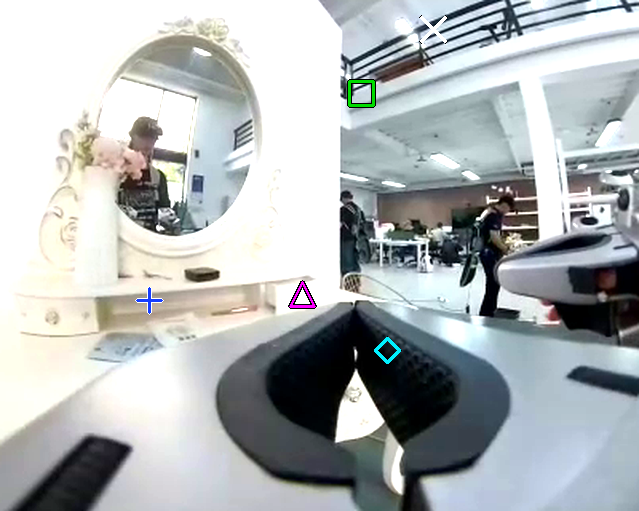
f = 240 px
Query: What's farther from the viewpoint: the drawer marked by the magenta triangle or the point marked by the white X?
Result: point marked by the white X
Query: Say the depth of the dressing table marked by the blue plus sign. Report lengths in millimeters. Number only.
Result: 554
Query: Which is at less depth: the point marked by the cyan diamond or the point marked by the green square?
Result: point marked by the cyan diamond
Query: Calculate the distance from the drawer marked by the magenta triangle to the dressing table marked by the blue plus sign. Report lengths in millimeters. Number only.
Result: 381
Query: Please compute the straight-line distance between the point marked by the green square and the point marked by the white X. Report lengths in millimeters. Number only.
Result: 1436
